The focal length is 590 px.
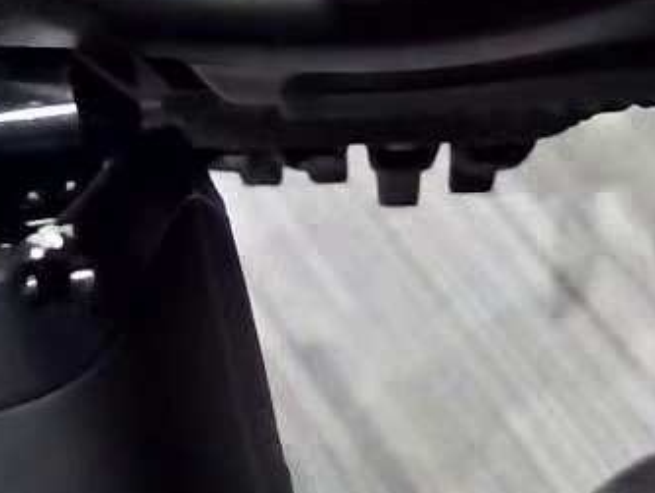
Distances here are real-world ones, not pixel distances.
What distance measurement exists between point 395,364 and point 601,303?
21.6 centimetres

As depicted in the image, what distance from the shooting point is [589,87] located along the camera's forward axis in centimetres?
6.6

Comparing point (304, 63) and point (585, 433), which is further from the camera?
point (585, 433)

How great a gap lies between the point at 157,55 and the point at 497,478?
2.173 ft

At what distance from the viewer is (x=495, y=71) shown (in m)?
0.062

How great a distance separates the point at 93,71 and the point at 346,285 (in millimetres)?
608

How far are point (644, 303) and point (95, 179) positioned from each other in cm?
62.3

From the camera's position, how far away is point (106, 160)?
0.202ft

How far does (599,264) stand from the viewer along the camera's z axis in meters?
0.592

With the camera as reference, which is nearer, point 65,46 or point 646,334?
point 65,46

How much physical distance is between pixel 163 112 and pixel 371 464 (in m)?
0.665

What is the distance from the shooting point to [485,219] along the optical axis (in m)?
0.614

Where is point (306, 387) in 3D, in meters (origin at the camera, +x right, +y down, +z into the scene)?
(-0.024, 0.165, 0.694)

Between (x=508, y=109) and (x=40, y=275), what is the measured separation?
0.054 m

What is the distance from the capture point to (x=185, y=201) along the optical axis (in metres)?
0.070

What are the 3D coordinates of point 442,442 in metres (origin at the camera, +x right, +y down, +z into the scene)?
(0.123, 0.211, 0.650)

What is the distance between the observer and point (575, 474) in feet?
2.009

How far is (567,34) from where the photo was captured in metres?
0.056

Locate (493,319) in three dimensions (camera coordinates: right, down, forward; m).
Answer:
(0.171, 0.075, 0.623)

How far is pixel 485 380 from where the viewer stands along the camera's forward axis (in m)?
0.631

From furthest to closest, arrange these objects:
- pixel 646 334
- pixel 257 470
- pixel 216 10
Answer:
pixel 646 334 > pixel 257 470 > pixel 216 10

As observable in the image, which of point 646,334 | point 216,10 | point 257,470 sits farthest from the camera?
point 646,334
